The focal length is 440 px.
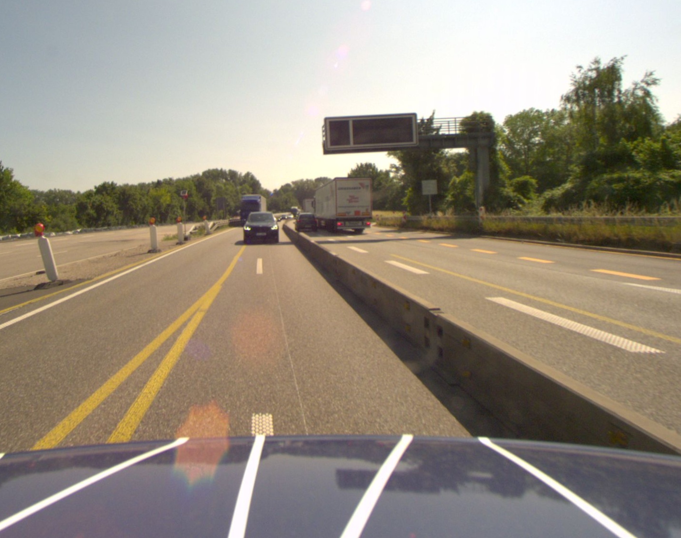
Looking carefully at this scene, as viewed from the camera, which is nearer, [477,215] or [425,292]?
[425,292]

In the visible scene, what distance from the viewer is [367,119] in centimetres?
2604

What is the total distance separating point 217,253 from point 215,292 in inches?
369

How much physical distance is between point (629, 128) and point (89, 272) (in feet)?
93.7

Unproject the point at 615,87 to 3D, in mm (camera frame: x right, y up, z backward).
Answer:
(15118, 10425, -26981)

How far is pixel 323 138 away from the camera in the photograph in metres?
26.8

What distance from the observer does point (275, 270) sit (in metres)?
12.5

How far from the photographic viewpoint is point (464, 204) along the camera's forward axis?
3352 cm

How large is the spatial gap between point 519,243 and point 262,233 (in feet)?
38.2

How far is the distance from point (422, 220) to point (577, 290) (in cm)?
2434

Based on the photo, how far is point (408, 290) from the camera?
30.9 ft

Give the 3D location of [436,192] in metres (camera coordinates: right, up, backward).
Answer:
(6.41, 5.50, -32.22)

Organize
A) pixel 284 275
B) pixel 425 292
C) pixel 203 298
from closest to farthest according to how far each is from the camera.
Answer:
pixel 203 298 → pixel 425 292 → pixel 284 275

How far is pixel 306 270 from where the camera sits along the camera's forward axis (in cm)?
1255

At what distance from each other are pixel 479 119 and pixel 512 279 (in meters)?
19.7

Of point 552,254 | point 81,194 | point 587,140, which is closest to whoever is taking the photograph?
point 552,254

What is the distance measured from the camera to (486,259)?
14.8m

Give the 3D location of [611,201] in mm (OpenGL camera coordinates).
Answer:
(12202, 3334, -22778)

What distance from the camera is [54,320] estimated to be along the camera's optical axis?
662 centimetres

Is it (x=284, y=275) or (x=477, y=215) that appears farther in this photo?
(x=477, y=215)

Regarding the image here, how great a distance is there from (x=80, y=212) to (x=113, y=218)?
8.53 m

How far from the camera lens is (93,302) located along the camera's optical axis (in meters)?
8.05
